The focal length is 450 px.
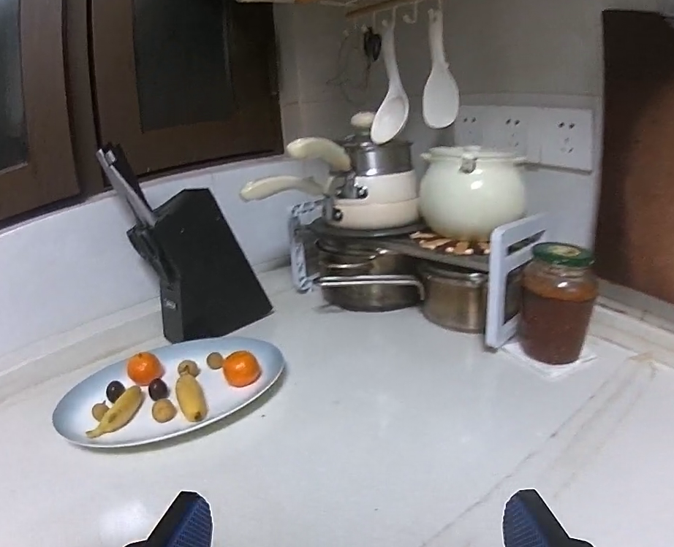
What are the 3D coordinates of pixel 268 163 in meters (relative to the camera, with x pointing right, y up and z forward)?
(-0.125, 0.205, 0.811)

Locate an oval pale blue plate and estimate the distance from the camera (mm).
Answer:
(72,415), 484 mm

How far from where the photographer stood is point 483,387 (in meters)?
0.50

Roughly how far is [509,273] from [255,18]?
680 millimetres

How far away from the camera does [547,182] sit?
2.069ft

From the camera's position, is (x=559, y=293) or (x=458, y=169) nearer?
(x=559, y=293)

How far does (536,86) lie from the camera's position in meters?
0.60

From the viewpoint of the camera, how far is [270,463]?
403 mm

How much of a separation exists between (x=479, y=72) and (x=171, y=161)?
543 millimetres

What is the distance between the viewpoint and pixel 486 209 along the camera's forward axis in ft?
1.91

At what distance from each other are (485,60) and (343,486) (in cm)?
66.0

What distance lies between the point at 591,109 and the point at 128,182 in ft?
2.08

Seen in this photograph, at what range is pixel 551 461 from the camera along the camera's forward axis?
0.37m

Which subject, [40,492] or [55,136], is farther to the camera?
[55,136]

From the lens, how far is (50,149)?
583 millimetres

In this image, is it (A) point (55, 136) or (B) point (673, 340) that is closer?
(B) point (673, 340)

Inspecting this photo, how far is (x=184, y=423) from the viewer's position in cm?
47.0

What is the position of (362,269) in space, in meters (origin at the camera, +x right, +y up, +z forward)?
(0.039, 0.007, 0.707)
